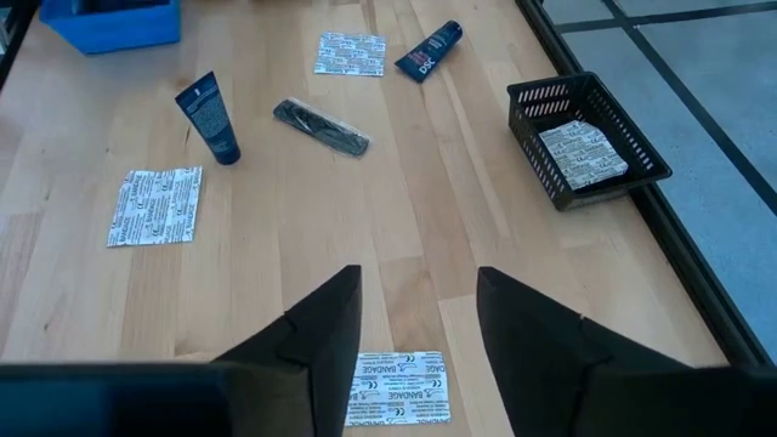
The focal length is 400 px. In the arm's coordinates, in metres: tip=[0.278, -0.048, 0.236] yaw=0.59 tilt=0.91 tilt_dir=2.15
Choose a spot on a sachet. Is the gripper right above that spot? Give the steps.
Sachet: at (395, 389)
Spot straight below the gripper: (395, 399)
Offset right in the image ≈ 0.001 m
Offset up in the image ≈ 0.008 m
Image right, in the arm's axes = (cos(yaw), sin(yaw)) = (cos(0.59), sin(0.59)) = (0.831, 0.556)
Image up, in the arm's axes = (-sin(yaw), cos(yaw)) = (-0.556, 0.831)
Move = offset right · image right + offset up · image up = 0.001 · (0.831, 0.556) + 0.008 · (-0.556, 0.831) = (-0.004, 0.007) m
Target = tip + move = (0.278, -0.048) + (-0.004, 0.007) = (0.274, -0.041) m
Distance to move = √((-0.004)² + 0.007²) = 0.008 m
Lined up (within 0.02 m)? 0.008 < 0.02, so yes
